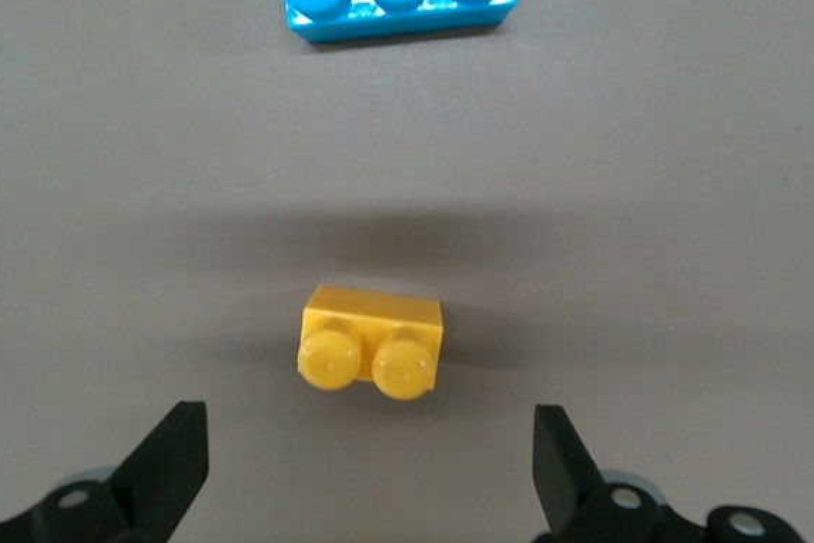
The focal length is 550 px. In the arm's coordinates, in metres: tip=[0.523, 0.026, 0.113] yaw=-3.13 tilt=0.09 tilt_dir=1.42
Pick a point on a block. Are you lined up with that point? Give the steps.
Block: pixel (377, 337)
Spot straight below the gripper: (388, 309)
Offset right in the image ~ -0.005 m
Offset up in the image ~ -0.009 m
Image right, in the arm's axes = (cos(yaw), sin(yaw)) = (cos(-3.13), sin(-3.13)) = (-1.000, -0.012)
Image up, in the arm's axes = (-sin(yaw), cos(yaw)) = (0.012, -1.000)
Move = offset right * image right + offset up * image up = -0.005 * (-1.000, -0.012) + (-0.009) * (0.012, -1.000) = (0.005, 0.009) m
Goal = tip + move = (0.523, 0.026) + (0.005, 0.009) = (0.528, 0.035) m
Distance to move = sqrt(0.005**2 + 0.009**2) = 0.010 m
Lined up (within 0.02 m)? 0.010 < 0.02, so yes
